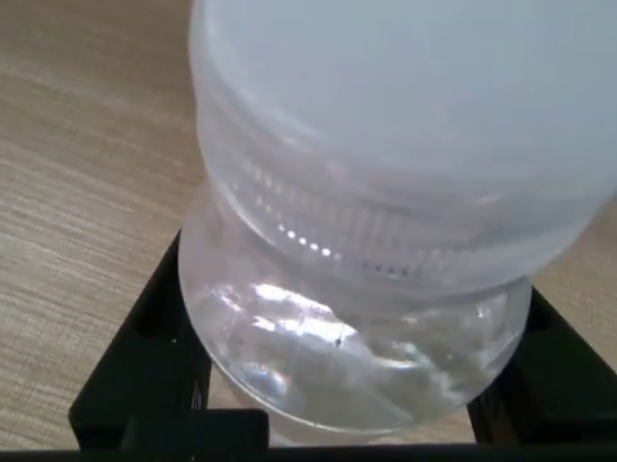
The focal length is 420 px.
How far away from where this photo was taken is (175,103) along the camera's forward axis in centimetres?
25.0

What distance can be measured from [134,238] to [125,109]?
82 millimetres

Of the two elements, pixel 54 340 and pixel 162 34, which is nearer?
pixel 54 340

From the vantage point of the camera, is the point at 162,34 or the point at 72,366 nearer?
the point at 72,366

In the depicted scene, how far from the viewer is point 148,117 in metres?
0.243

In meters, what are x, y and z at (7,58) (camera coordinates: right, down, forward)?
(-0.182, -0.105, 0.237)

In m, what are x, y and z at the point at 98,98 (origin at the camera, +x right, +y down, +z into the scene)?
(-0.127, -0.080, 0.240)

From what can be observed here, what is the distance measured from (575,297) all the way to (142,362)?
0.269 meters

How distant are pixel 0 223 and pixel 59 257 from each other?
0.036 m

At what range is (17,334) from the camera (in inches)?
7.45

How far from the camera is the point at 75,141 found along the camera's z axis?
228 millimetres

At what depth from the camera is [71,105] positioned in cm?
23.5

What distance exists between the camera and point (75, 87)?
0.787 ft

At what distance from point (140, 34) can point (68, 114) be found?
0.242 ft

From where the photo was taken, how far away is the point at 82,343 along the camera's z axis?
194 mm

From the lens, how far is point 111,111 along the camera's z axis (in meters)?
0.239
